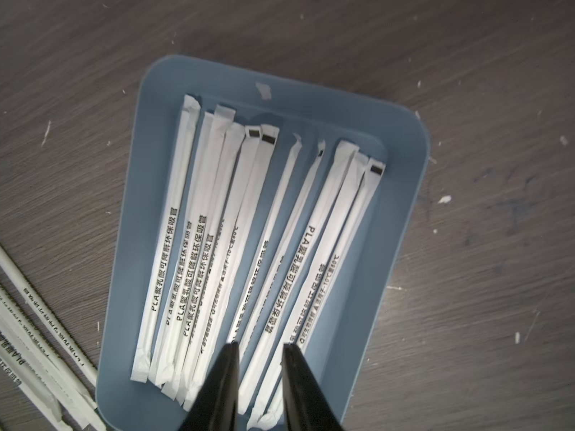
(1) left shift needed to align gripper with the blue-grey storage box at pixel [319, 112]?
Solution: no
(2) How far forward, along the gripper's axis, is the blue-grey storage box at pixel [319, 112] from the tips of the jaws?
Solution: Close to 0.12 m.
